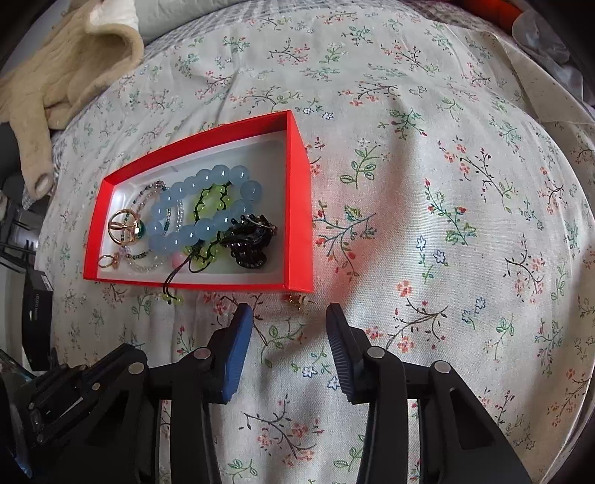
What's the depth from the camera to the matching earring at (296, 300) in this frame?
14.1 centimetres
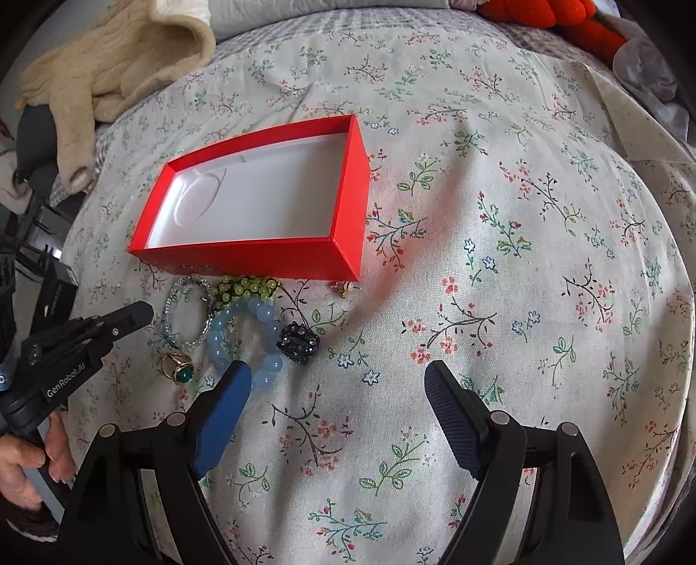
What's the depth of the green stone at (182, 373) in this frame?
17.4 centimetres
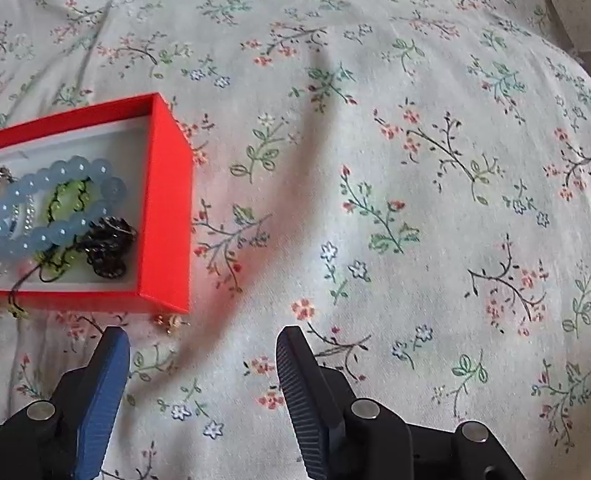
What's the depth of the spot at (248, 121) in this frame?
21.8 centimetres
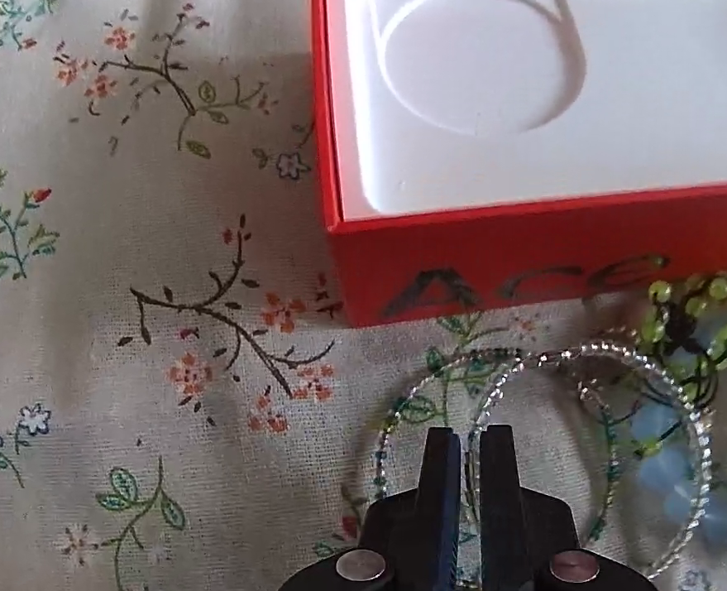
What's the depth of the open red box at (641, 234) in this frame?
11.5 centimetres
